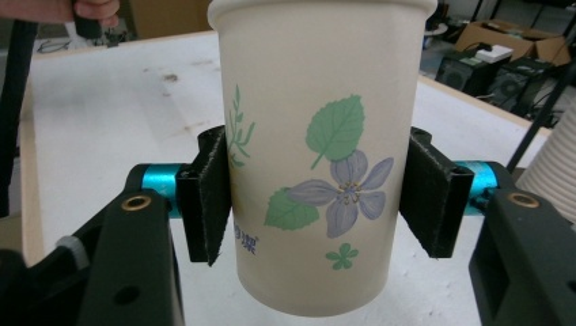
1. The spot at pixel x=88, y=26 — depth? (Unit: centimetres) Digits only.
30.5
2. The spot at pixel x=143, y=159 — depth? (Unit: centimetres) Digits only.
28.9
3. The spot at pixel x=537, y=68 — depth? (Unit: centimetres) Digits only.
145.8
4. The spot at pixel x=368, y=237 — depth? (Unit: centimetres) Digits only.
8.7
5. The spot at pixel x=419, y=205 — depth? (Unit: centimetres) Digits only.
8.8
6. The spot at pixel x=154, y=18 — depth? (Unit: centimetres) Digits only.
168.2
